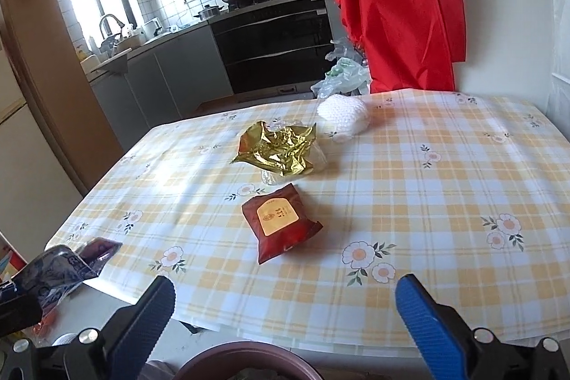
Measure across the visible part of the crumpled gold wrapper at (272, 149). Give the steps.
Real size ~ 12.5 cm
Edges: (238, 148), (312, 151)
Apparent size = sqrt((312 - 238)**2 + (151 - 148)**2) = 74 px
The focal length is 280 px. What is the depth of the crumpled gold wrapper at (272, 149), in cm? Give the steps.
Depth = focal length * real size / apparent size = 280 * 12.5 / 74 = 47.3 cm
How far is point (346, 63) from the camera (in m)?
1.257
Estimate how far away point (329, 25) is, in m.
1.677
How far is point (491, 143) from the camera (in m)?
0.404
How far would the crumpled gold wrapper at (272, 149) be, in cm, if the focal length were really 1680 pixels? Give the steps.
Depth = focal length * real size / apparent size = 1680 * 12.5 / 74 = 283.8 cm
